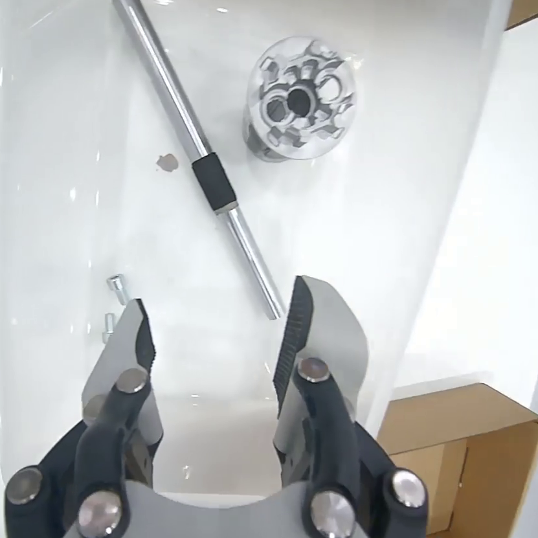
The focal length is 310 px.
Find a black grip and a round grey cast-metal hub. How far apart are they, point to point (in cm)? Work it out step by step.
Black grip: pixel (209, 172), depth ≈ 19.6 cm
Round grey cast-metal hub: pixel (301, 87), depth ≈ 15.2 cm
Gap across the image ≈ 5.7 cm
Depth gap = 19.6 - 15.2 = 4.4 cm
Total distance = √(gap across the image² + depth gap²) = √(5.7² + 4.4²) = 7.2 cm
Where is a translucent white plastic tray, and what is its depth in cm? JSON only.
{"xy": [91, 208], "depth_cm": 21.3}
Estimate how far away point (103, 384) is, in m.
0.086
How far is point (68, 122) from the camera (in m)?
0.198
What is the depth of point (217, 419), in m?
0.265
